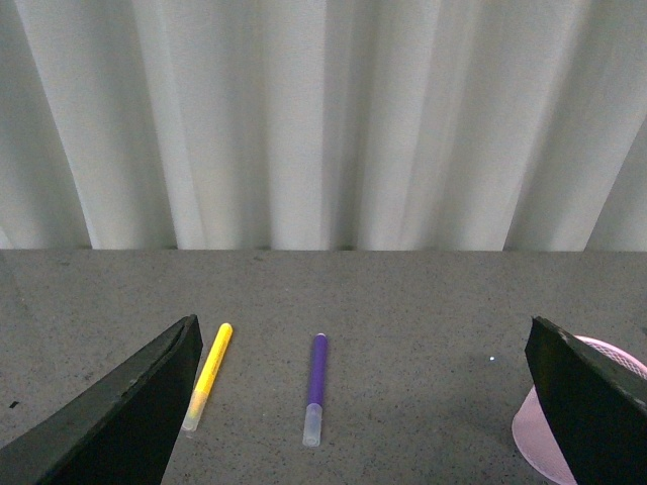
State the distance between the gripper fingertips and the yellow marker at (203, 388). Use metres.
0.34
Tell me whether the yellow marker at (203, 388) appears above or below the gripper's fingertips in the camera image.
below
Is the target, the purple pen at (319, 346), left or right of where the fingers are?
left
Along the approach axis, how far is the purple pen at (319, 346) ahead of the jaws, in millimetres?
261
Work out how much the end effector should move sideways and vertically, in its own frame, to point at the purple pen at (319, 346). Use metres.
left 0.01 and down 0.25
